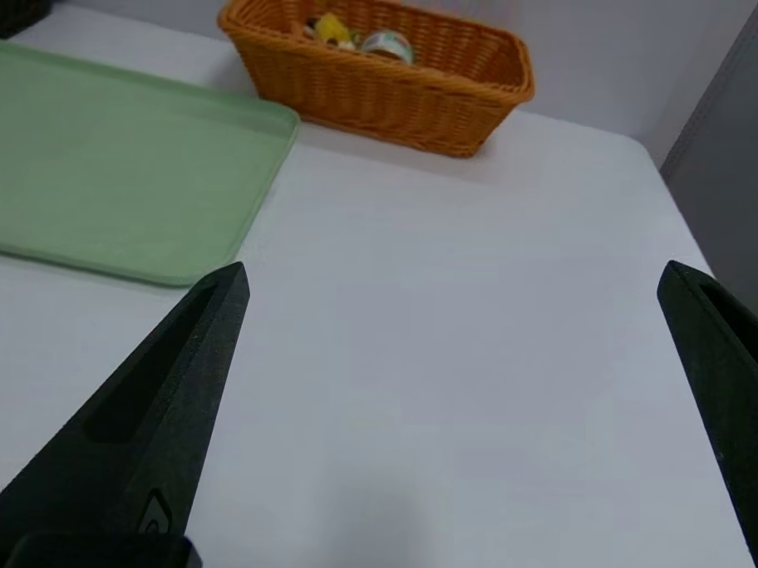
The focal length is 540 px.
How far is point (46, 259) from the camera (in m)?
0.332
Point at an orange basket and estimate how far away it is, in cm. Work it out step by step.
Pixel: (385, 91)
Opposite edges: (220, 28), (520, 104)
Size in pixels = sqrt((520 - 220)^2 + (104 - 28)^2) = 309 px
True size: about 26.6 cm
Distance from the camera = focal length * true size / size in pixels = 540 * 26.6 / 309 = 46.5 cm
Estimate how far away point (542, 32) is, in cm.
61.7
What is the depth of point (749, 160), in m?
0.778
